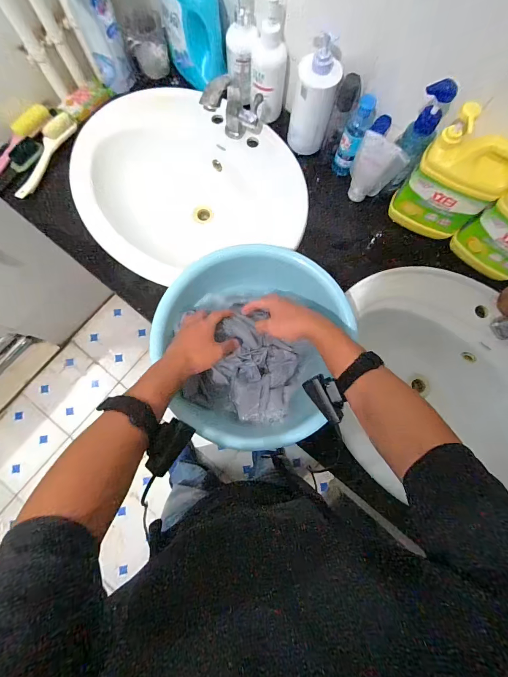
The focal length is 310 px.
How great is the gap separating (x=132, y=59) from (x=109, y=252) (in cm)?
45.7

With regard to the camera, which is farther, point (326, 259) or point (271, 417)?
point (326, 259)

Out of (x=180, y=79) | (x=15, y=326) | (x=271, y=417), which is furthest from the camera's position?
(x=15, y=326)

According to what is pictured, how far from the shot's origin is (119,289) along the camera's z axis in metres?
0.677

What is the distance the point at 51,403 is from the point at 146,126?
1.167 m

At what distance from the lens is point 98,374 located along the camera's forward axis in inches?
54.84

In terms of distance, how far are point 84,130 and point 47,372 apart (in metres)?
1.037

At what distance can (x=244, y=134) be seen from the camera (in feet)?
2.410

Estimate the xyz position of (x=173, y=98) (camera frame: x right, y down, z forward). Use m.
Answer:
(-0.182, -0.540, 0.703)

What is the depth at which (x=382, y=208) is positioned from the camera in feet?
2.380

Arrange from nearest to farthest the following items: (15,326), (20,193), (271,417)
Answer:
(271,417), (20,193), (15,326)

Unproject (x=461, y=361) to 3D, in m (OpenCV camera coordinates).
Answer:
(0.452, 0.051, 0.680)

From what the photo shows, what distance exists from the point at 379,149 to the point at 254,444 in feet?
1.905

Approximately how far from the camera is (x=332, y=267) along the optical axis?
0.858 meters

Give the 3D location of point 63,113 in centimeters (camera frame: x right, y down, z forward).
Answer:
(-42.0, -49.6, 68.7)

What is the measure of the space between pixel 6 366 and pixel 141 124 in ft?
3.804

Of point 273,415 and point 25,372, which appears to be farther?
point 25,372

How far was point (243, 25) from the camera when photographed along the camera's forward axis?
1.972ft

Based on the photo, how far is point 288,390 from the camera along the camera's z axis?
1.829 ft

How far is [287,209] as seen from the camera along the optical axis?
81.0 centimetres

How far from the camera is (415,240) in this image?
71.1 cm

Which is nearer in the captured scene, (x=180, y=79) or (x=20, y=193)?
(x=20, y=193)

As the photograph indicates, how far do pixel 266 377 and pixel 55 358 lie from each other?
3.907ft
